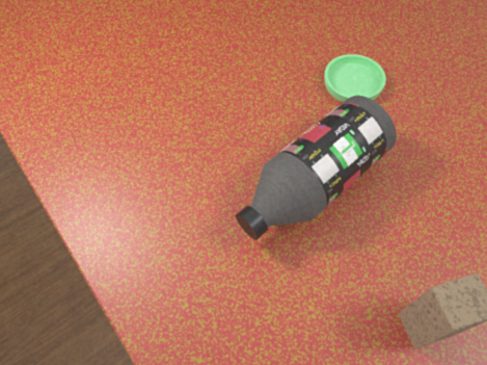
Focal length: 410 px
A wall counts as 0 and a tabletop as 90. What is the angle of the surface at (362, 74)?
90 degrees
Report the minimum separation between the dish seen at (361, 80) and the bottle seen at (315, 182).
3.5 centimetres
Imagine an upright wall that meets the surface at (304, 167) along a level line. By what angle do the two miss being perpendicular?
8 degrees
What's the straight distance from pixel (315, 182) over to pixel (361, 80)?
20.2 centimetres
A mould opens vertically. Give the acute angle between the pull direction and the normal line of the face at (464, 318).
0 degrees
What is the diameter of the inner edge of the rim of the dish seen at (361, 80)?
6.5 centimetres
